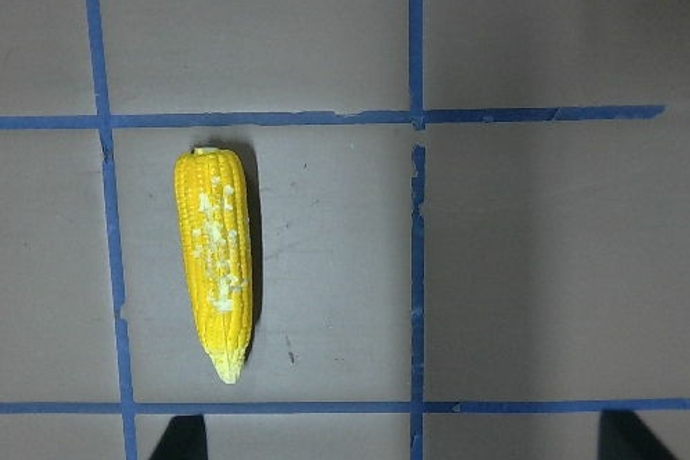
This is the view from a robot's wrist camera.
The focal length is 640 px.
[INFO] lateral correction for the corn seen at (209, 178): left by 108 mm
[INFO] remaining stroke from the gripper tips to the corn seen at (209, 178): 290 mm
